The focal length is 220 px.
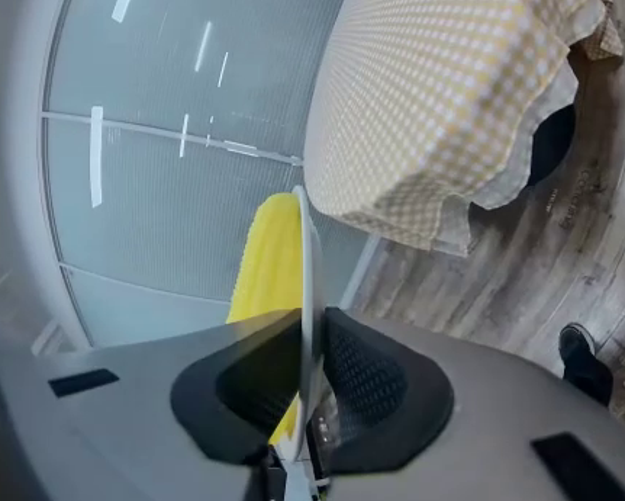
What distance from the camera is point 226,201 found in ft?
3.86

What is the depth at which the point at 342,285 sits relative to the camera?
1692 mm

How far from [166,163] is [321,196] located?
97.3 centimetres

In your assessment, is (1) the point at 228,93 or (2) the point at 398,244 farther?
(2) the point at 398,244

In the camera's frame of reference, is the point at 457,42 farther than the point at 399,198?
No

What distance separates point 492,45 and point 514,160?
0.413 feet

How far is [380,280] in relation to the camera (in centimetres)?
151.1

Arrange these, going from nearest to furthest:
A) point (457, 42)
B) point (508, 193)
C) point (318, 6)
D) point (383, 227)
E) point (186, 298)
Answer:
point (457, 42) < point (508, 193) < point (383, 227) < point (318, 6) < point (186, 298)

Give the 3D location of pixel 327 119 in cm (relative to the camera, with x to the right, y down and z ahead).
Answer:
(4.4, -39.2, 58.4)

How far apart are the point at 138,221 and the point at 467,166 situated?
60.87 inches

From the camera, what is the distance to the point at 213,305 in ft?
5.20

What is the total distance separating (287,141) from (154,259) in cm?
114.5

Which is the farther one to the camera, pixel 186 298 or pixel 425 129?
pixel 186 298

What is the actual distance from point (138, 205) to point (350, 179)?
129.8cm

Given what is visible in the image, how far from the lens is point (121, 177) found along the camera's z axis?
971 millimetres

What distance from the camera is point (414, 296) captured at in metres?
1.20

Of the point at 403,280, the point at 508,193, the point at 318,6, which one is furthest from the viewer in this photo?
the point at 403,280

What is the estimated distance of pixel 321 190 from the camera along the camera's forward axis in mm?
563

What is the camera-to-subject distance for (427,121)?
0.20m

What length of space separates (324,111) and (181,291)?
1490 mm

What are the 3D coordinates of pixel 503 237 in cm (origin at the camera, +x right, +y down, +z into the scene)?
(76.5, -1.6, 71.8)

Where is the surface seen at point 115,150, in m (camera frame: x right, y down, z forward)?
(-1.098, -0.488, 0.882)

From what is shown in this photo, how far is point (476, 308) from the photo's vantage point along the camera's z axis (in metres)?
0.83
